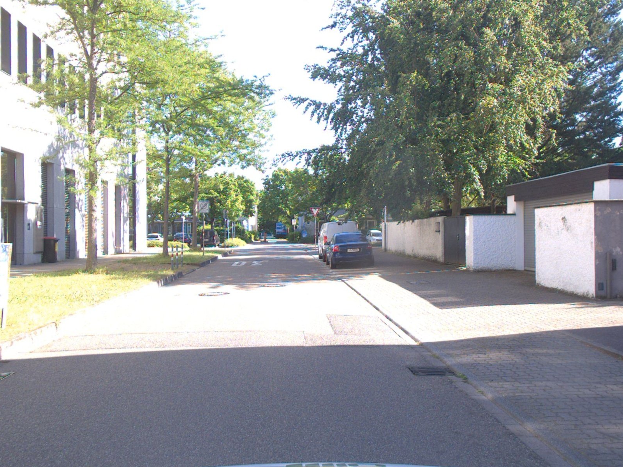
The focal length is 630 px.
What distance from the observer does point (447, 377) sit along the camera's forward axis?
6892 mm

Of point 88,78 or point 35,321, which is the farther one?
point 88,78

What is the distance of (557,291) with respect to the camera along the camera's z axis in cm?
1444

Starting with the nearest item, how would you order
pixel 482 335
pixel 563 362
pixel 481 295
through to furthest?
pixel 563 362
pixel 482 335
pixel 481 295

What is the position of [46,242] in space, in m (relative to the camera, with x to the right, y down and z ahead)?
(-11.36, 0.36, 26.82)

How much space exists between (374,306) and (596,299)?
4477mm

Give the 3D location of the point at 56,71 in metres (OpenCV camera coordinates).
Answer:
(-6.83, -4.12, 16.71)

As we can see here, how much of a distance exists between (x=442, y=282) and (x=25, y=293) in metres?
10.6

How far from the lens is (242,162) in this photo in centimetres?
4497

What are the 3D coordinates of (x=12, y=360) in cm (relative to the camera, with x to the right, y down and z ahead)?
(-373, 151, 782)

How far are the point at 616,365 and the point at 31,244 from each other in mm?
23562

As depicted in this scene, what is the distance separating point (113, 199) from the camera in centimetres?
3821

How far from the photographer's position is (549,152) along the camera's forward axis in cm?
2661

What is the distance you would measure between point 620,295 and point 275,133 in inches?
1266

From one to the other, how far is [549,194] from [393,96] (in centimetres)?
745

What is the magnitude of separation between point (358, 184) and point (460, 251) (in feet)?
15.4

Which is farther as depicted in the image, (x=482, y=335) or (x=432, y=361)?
(x=482, y=335)

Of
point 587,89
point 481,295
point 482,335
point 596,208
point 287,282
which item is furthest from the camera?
point 587,89

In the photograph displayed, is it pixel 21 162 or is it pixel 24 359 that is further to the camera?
pixel 21 162

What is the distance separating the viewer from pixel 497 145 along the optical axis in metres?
21.4

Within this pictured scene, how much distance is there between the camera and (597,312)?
10.8 meters

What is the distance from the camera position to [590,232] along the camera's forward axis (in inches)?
521

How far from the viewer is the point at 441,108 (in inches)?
980
